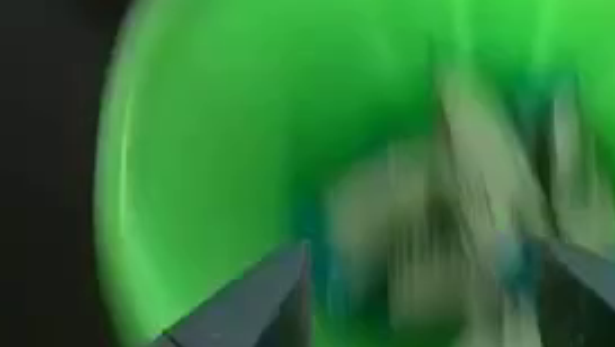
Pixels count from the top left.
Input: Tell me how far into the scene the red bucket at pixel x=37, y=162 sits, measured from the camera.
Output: No red bucket in view, so I can't say.
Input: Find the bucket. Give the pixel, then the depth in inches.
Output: x=217, y=77, 7.8 in
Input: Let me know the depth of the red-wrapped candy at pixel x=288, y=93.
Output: I'd need a view that shows the red-wrapped candy, and this one doesn't.
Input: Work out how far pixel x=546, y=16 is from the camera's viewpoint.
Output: The camera sees pixel x=546, y=16 at a depth of 8.8 in.
